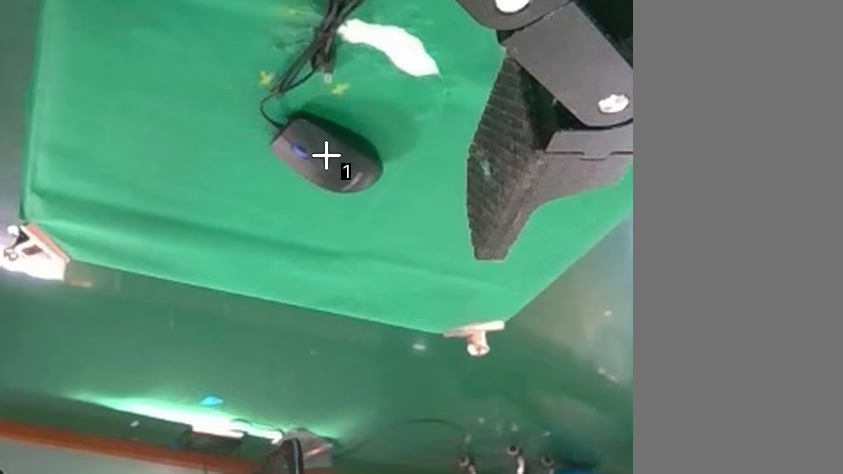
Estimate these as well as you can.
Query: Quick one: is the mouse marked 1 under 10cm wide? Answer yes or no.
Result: yes
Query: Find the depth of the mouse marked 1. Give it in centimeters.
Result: Its depth is about 68.3cm.
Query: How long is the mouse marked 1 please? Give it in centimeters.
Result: Maybe 10.3cm.
